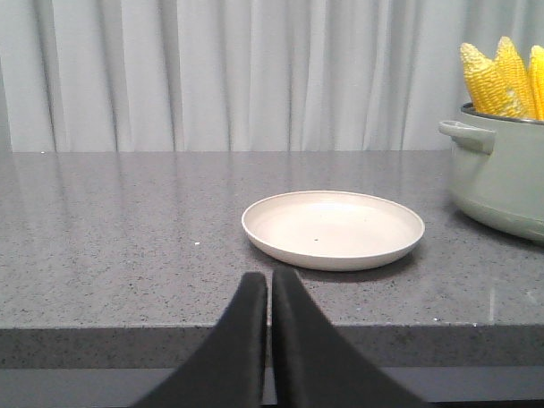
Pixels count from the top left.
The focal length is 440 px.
Need depth of the pale curtain near (216,74) from the camera.
A: 0.89 m
B: 1.65 m
C: 3.04 m
A
How far does the spot at pixel (293,207) lie from the point of view of this shot?
A: 0.55 m
B: 1.12 m
A
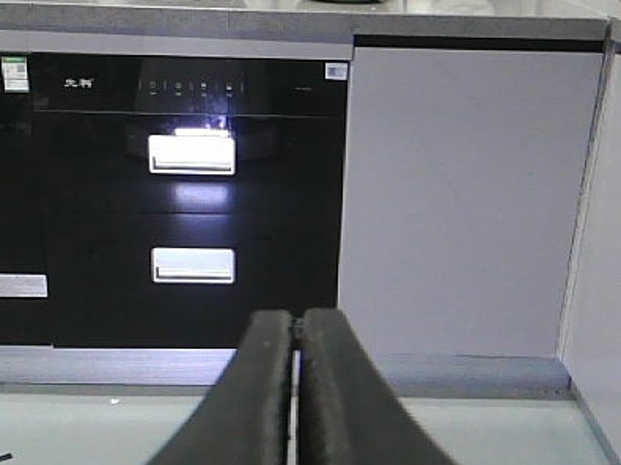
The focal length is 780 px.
Need depth of the spot at pixel (323,95) from the camera.
A: 1.43 m
B: 0.71 m
A
How far does the spot at pixel (475,211) lie from the point of view of this shot?
A: 2.84 m
B: 1.53 m
C: 0.83 m
B
